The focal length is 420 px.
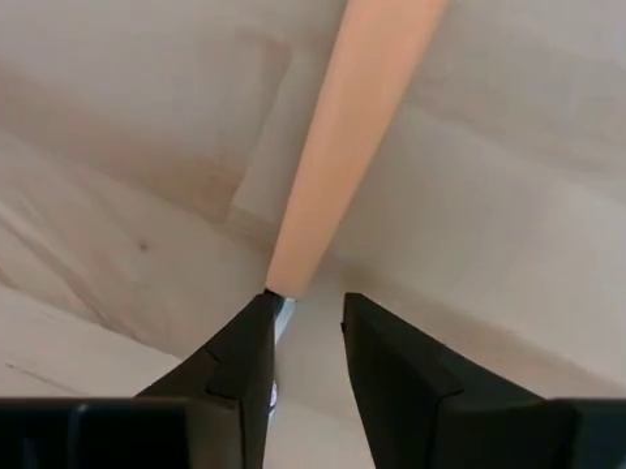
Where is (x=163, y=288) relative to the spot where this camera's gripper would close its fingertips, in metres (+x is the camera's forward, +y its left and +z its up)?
(0.003, 0.041, 0.004)

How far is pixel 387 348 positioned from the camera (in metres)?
0.079

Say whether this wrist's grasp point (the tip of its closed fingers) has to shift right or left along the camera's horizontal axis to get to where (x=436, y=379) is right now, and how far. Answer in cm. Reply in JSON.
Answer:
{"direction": "right", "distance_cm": 1.8}

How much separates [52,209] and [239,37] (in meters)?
0.065

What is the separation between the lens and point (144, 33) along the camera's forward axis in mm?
89

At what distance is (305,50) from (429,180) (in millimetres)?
40

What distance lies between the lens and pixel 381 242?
107mm

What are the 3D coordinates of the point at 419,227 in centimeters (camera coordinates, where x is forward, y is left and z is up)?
(10.5, -2.5, 0.2)

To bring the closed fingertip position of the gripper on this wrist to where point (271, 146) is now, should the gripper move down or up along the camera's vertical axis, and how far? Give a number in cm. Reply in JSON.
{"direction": "up", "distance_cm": 4.0}

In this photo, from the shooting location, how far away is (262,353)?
75mm

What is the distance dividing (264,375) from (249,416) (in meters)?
0.016

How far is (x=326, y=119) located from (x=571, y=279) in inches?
2.86

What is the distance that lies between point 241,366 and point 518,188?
0.245ft

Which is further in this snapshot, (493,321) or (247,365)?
(493,321)

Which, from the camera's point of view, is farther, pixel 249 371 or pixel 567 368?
pixel 567 368

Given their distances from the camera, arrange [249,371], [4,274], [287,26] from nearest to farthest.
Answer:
[249,371] → [287,26] → [4,274]

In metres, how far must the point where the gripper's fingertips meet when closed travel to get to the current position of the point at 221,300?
0.025

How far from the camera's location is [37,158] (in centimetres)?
9.9

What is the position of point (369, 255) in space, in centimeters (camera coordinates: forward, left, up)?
(10.8, -1.4, -0.5)

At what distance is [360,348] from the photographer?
93mm

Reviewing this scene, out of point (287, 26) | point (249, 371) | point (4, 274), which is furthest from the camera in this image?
point (4, 274)

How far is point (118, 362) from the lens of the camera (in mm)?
122

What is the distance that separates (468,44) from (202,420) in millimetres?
88

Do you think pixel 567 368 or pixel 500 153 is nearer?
pixel 500 153

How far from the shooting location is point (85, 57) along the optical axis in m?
0.091

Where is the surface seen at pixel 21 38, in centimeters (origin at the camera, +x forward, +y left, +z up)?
(8.9, 6.6, 4.4)

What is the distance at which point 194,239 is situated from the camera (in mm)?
107
